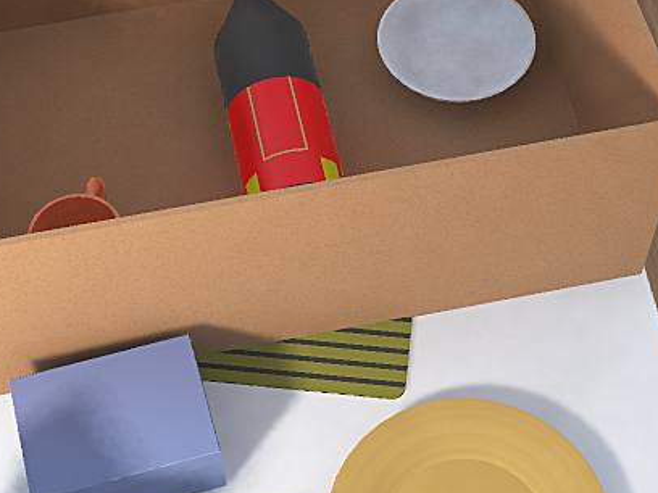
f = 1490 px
Of the two, the box at x=116, y=434 and the bowl at x=457, y=41, which one is farther back?
The bowl
Which of the surface at x=186, y=255 and the surface at x=339, y=78 is the camera farther from?
The surface at x=339, y=78
Would the bottle at x=271, y=94 be more than 0.7 meters from the camera in this shot?
Yes
What's the camera depth reading for the surface at x=171, y=464?
1.13 meters
How far is the bowl at x=457, y=41 from the box at x=116, y=434?
0.53 meters
In terms of depth, which comes first from the camera: the surface at x=610, y=202 or the surface at x=94, y=28?
The surface at x=610, y=202
